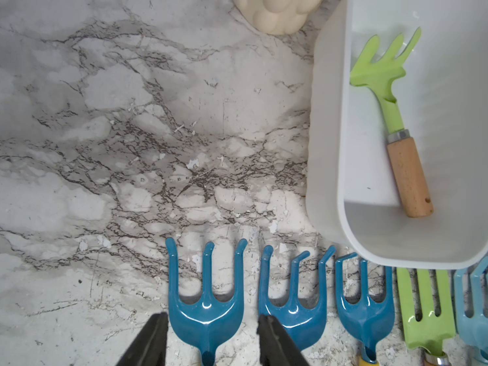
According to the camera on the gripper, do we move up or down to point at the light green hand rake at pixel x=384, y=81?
Up

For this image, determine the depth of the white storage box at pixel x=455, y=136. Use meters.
~0.223 m

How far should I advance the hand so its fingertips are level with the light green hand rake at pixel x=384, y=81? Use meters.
~0.207 m

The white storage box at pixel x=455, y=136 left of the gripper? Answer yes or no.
No

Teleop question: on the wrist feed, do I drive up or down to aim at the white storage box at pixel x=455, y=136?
Up

